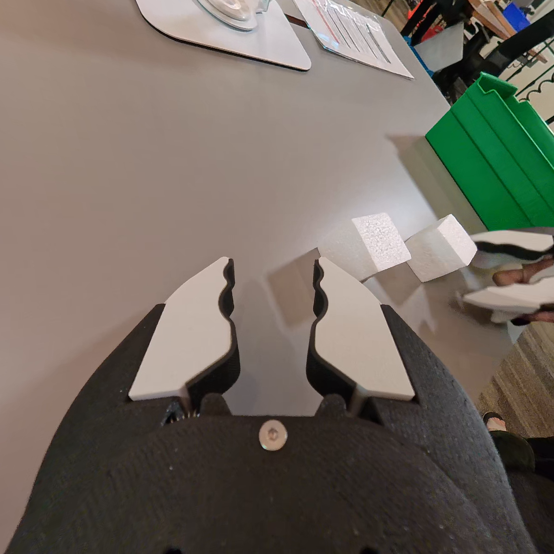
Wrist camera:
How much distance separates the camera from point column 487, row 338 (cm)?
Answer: 29.1 cm
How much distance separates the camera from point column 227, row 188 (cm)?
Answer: 20.6 cm
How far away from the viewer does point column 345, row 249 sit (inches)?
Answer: 7.7 in
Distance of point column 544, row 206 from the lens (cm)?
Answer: 34.4 cm
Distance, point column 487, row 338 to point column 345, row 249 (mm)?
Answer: 248 mm
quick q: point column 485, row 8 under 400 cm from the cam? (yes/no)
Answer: yes
